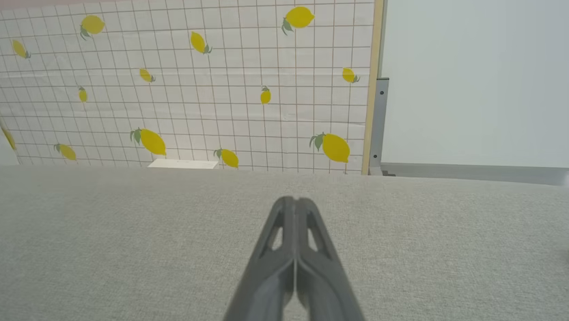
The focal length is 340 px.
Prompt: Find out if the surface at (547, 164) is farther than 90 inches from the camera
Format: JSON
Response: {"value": false}

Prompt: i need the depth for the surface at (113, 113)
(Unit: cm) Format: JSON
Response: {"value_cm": 107.7}

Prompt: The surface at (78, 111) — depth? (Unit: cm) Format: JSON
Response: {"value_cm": 109.3}

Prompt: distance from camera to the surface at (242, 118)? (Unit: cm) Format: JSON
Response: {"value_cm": 100.9}

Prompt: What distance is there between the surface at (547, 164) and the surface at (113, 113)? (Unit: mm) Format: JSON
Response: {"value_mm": 1396}

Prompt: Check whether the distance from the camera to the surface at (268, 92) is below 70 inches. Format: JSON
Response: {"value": true}

